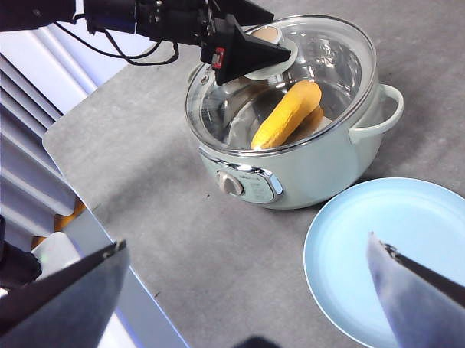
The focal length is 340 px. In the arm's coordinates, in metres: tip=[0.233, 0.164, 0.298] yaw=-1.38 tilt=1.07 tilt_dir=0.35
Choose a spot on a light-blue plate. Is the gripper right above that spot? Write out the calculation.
Light-blue plate: at (416, 216)
Going straight down, the gripper lands: below the image
Gap right in the image ≈ 0.130 m
Gap up in the image ≈ 0.163 m
Image right, in the arm's axes = (cos(yaw), sin(yaw)) = (cos(-1.38), sin(-1.38)) = (0.190, -0.982)
Image up, in the arm's axes = (-sin(yaw), cos(yaw)) = (0.982, 0.190)
Move = gap right × image right + gap up × image up = 0.130 × (0.190, -0.982) + 0.163 × (0.982, 0.190) = (0.185, -0.097) m
Target = tip + move = (0.233, 0.164) + (0.185, -0.097) = (0.418, 0.067) m
Length of the move = √(0.185² + (-0.097)²) = 0.209 m
Lined up (within 0.02 m)? 0.209 ≥ 0.02, so no
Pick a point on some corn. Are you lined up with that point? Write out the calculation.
Corn: at (300, 101)
Going straight down, the gripper lands: below the image
Gap right in the image ≈ 0.018 m
Gap up in the image ≈ 0.313 m
Image right, in the arm's axes = (cos(yaw), sin(yaw)) = (cos(-1.38), sin(-1.38)) = (0.190, -0.982)
Image up, in the arm's axes = (-sin(yaw), cos(yaw)) = (0.982, 0.190)
Move = gap right × image right + gap up × image up = 0.018 × (0.190, -0.982) + 0.313 × (0.982, 0.190) = (0.311, 0.042) m
Target = tip + move = (0.233, 0.164) + (0.311, 0.042) = (0.544, 0.206) m
Length of the move = √(0.311² + 0.042²) = 0.314 m
Lined up (within 0.02 m)? 0.314 ≥ 0.02, so no
